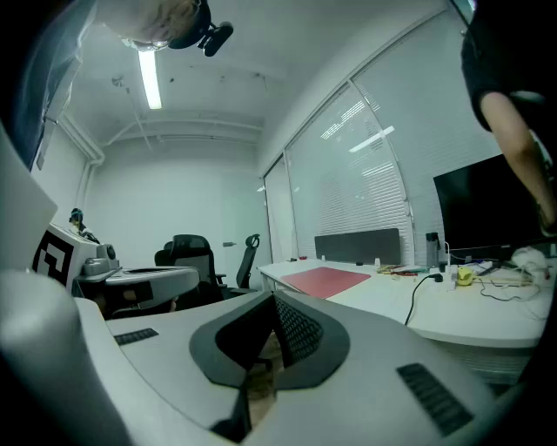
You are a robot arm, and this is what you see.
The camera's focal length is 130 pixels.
**Question:** Could you figure out which of pixel (x=198, y=141) and pixel (x=310, y=178) is farther away? Tell me briefly.
**Answer:** That would be pixel (x=198, y=141).

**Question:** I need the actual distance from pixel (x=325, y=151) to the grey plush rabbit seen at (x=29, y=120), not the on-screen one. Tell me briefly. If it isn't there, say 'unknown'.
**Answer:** unknown

**Question:** Does pixel (x=318, y=130) or pixel (x=280, y=229) sit farther from the camera? Tell me briefly.
**Answer:** Pixel (x=280, y=229), I'd say.

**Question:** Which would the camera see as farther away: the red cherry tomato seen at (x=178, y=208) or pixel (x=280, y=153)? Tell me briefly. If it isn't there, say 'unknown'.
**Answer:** unknown

